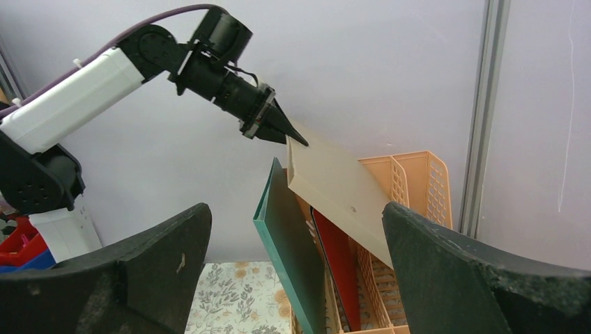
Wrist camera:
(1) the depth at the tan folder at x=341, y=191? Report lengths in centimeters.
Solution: 40.5 cm.
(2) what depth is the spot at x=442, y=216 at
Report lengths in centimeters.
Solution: 60.3 cm.
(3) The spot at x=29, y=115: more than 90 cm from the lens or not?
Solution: Nope.
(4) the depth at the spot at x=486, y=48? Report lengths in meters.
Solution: 0.580 m.
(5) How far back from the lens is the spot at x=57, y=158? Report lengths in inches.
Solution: 17.1 in.
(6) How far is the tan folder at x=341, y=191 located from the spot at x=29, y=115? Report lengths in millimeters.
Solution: 411 mm.
